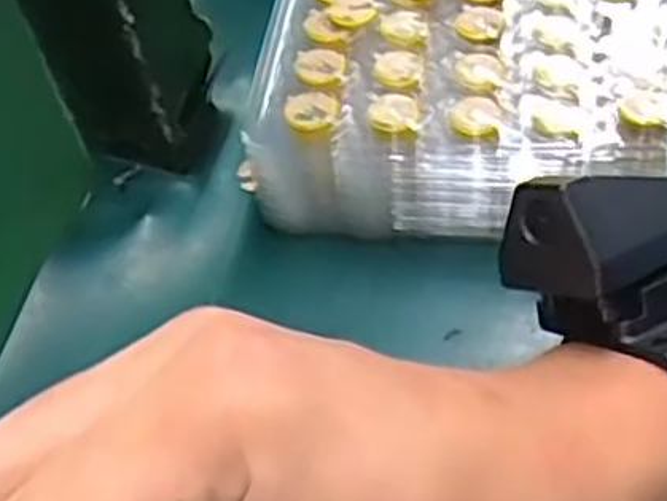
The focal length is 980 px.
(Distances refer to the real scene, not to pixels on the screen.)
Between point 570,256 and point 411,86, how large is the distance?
154mm

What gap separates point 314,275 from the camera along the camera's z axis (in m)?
0.40

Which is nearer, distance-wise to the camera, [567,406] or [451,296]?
[567,406]

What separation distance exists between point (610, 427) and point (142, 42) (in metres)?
0.22

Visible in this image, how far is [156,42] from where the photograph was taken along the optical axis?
0.37m

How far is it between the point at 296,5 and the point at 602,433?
24.9cm

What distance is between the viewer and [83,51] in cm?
36.7

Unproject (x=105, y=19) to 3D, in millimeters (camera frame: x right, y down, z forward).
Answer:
(-79, -82, 352)

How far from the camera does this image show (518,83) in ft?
1.20

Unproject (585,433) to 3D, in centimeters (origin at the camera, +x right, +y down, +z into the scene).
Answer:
(5.8, 4.2, 22.0)

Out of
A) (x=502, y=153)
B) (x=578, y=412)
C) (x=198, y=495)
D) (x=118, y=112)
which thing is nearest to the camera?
(x=198, y=495)

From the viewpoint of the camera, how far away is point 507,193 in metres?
0.36

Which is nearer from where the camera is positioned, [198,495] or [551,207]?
[198,495]

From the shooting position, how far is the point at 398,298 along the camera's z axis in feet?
1.26

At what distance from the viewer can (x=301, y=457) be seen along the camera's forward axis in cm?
18.6

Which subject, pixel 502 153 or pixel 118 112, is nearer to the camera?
pixel 502 153

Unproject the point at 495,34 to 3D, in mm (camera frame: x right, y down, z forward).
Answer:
(65, -87, 381)

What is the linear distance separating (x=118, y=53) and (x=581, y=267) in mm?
205

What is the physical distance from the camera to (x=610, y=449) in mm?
219

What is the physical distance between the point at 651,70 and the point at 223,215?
0.601 feet

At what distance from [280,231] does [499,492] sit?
0.725ft

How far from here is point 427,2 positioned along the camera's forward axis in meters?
0.40

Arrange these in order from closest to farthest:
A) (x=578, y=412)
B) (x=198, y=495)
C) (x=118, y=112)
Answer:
1. (x=198, y=495)
2. (x=578, y=412)
3. (x=118, y=112)
